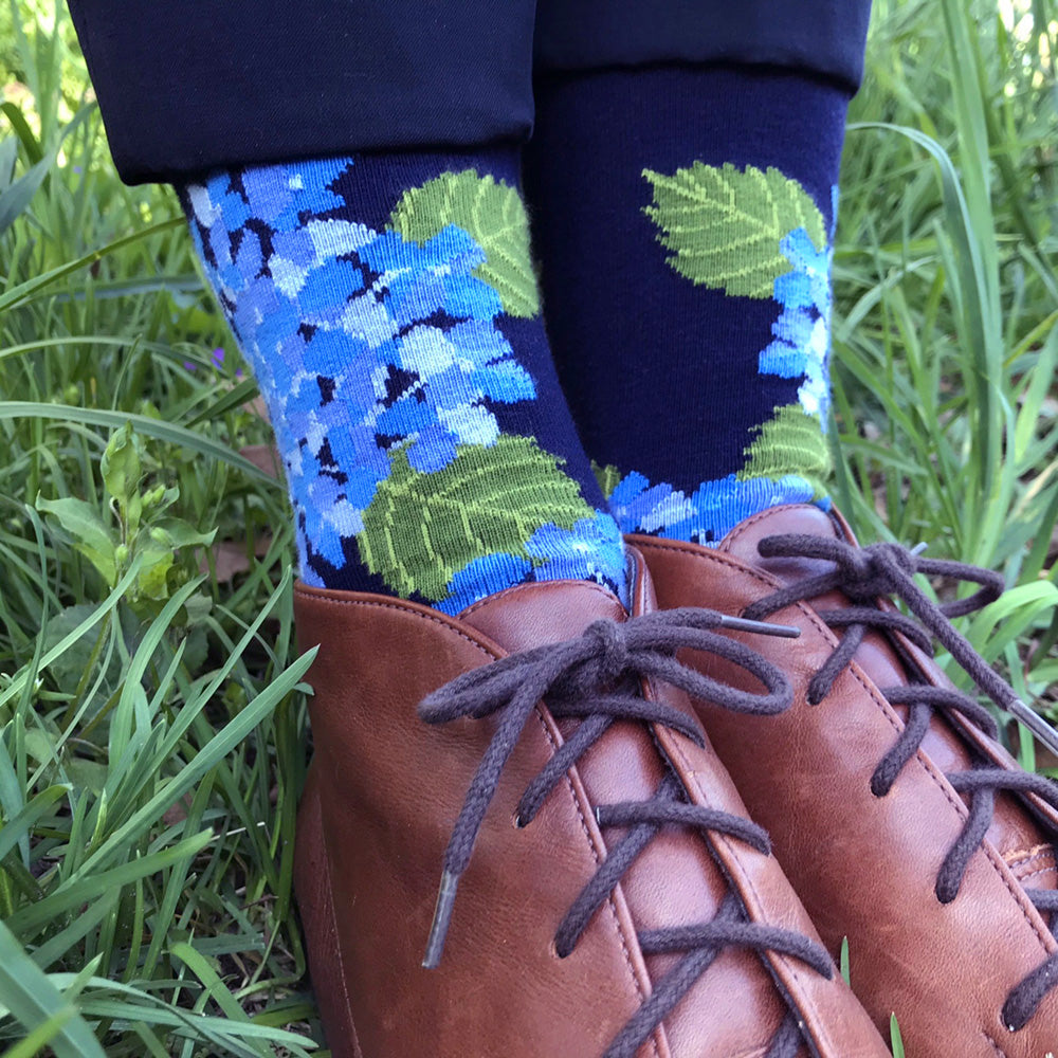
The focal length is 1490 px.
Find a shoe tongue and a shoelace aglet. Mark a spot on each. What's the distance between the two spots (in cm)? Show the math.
Shoe tongue: at (542, 613), depth ≈ 36.2 cm
Shoelace aglet: at (440, 919), depth ≈ 33.4 cm
Gap across the image ≈ 7.1 cm
Depth gap = 36.2 - 33.4 = 2.8 cm
Straight-line distance = √(gap across the image² + depth gap²) = √(7.1² + 2.8²) = 7.6 cm
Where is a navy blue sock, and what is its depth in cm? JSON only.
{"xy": [692, 281], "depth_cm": 43.5}
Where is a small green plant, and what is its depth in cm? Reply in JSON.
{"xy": [129, 525], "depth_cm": 39.6}
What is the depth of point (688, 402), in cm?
42.9
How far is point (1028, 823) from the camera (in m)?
0.38
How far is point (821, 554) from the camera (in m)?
0.39
